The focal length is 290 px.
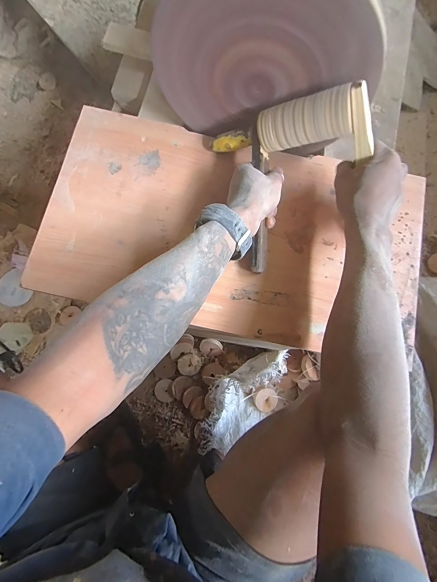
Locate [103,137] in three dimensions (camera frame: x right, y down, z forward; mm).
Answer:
(-175, -234, 448)

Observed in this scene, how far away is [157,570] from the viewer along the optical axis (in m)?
0.290

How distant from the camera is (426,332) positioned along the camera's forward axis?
533 mm

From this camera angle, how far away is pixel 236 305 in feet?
1.310

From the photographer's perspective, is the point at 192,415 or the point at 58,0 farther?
the point at 58,0

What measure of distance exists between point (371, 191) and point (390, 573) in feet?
1.106

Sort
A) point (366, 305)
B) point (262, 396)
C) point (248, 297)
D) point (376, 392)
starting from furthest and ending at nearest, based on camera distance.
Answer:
point (262, 396) > point (248, 297) > point (366, 305) > point (376, 392)

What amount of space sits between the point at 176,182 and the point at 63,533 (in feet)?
1.667

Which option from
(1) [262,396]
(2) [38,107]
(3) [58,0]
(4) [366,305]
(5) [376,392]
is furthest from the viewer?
(2) [38,107]

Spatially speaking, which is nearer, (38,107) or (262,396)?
(262,396)

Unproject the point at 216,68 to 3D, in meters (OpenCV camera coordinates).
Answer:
(-0.002, -0.266, 0.350)

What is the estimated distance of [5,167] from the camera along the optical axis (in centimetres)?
84.7

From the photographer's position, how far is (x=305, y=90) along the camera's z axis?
0.349m

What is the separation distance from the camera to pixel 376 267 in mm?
310

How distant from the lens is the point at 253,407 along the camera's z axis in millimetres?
639

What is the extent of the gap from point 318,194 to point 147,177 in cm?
25.6

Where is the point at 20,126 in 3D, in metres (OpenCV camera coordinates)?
(-0.593, -0.491, 0.880)

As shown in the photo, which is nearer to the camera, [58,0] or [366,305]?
[366,305]

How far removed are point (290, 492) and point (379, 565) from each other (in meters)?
0.149

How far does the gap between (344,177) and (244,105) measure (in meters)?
0.163

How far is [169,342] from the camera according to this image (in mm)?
273

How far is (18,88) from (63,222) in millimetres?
827

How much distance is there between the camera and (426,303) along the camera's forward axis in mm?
529
